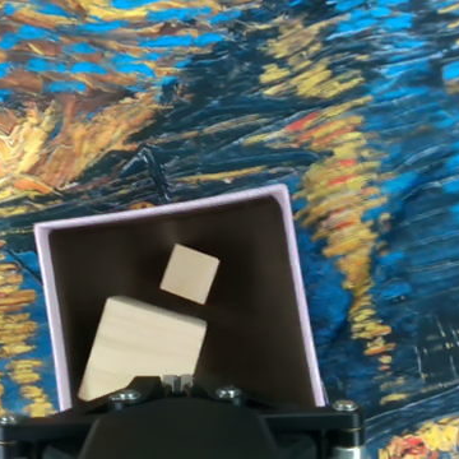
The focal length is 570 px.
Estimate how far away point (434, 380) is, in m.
0.387
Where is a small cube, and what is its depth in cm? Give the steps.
Pixel: (190, 274)
Opposite edges: (167, 265), (212, 282)
Span in the image = sqrt((212 - 167)^2 + (282 - 265)^2) = 48 px
Physical span: about 3.1 cm
Depth = focal length * physical span / span in the image = 570 * 3.1 / 48 = 36.8 cm
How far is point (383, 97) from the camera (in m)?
0.396
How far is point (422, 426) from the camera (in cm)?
38.5
